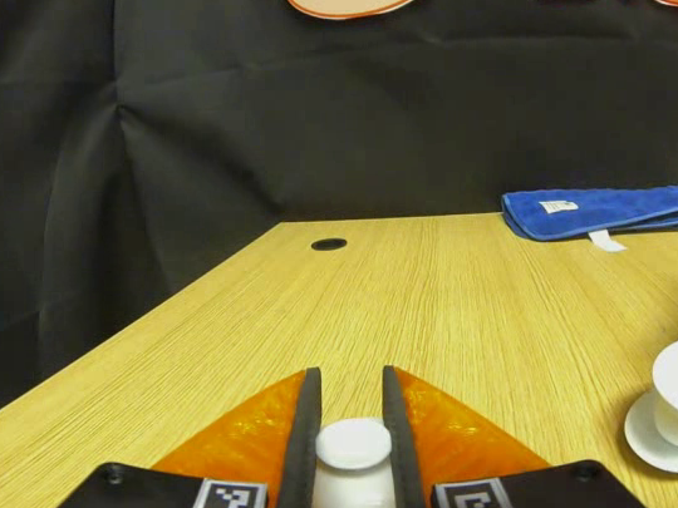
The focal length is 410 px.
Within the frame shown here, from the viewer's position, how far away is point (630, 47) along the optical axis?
42.3cm

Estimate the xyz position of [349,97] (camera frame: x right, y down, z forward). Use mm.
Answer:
(16, -281, 592)

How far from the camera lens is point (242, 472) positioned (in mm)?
89

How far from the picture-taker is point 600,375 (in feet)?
0.765

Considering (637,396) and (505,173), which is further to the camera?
(505,173)

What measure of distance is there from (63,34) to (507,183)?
780mm

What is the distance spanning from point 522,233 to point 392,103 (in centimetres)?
30.4

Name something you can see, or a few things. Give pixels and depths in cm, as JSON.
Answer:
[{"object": "pale wooden table", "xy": [446, 315], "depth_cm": 36.7}, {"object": "folded blue cloth towel", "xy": [615, 211], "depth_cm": 46.9}, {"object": "small white ceramic teacup lid", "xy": [352, 483], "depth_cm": 9.5}]

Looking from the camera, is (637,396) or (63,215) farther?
(63,215)

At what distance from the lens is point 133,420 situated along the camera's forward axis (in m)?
0.237

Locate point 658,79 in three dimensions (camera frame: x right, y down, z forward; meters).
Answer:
(0.525, -0.301, 0.439)

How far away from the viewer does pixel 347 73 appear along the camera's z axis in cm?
57.3

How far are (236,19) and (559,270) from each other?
0.643 m

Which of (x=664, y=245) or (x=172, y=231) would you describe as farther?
(x=172, y=231)

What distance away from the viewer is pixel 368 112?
601mm

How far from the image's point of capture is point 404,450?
0.101 m

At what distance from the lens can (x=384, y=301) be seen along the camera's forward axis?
413 millimetres

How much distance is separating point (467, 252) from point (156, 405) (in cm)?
41.5
